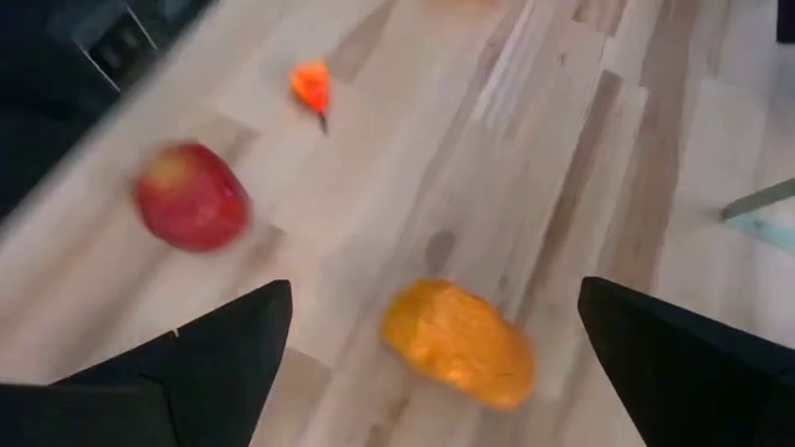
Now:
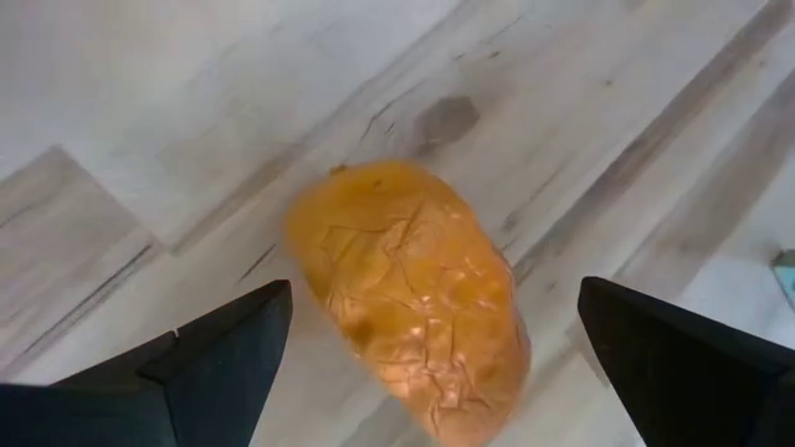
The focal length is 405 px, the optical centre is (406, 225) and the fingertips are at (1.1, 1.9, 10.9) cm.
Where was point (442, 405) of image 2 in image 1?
[485, 382]
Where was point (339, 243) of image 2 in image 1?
[404, 325]
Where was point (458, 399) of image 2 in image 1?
[493, 376]
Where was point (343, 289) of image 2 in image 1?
[413, 344]
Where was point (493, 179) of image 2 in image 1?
[480, 264]
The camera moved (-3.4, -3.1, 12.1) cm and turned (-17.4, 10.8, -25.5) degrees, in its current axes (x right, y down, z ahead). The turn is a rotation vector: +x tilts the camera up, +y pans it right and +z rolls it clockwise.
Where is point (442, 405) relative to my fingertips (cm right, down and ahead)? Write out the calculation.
Match in image 1: (485, 382)
Lens distortion: small
Corrected for the turn = (485, 382) rotated by (17.4, -10.8, 25.5) degrees = (363, 255)
Parallax in y = 255 − 405 = -150 px
Pixels from centre = 255 − 225 = 30 px
Depth = (focal length × move down − pixels from centre × move ahead) / parallax = (405 × (-3.1) − 30 × 12.1) / (-150) = (-1255.5 − 363) / (-150) = -1618.5 / (-150) = 10.8 cm
Right of the camera = (x − centre x) × depth / focal length = (442 − 406) × 10.8 / 405 = 1.0 cm
Down from the camera = (y − centre y) × depth / focal length = (405 − 225) × 10.8 / 405 = 4.8 cm
Offset = (right, down, depth) − fingertips = (1.0, 4.8, 10.8) − (1.1, 1.9, 10.9) = (-0.1, 2.9, -0.1) cm
Is that point where the fingertips would close? no
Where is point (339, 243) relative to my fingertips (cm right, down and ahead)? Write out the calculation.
Match in image 1: (404, 325)
Lens distortion: small
Corrected for the turn = (404, 325) rotated by (17.4, -10.8, 25.5) degrees = (313, 177)
Parallax in y = 177 − 243 = -66 px
Pixels from centre = 177 − 225 = -48 px
Depth = (focal length × move down − pixels from centre × move ahead) / parallax = (405 × (-3.1) − (-48) × 12.1) / (-66) = (-1255.5 − (-580.8)) / (-66) = -674.7 / (-66) = 10.2 cm
Right of the camera = (x − centre x) × depth / focal length = (339 − 406) × 10.2 / 405 = -1.7 cm
Down from the camera = (y − centre y) × depth / focal length = (243 − 225) × 10.2 / 405 = 0.5 cm
Offset = (right, down, depth) − fingertips = (-1.7, 0.5, 10.2) − (1.1, 1.9, 10.9) = (-2.8, -1.4, -0.7) cm
Is that point where the fingertips would close? maybe
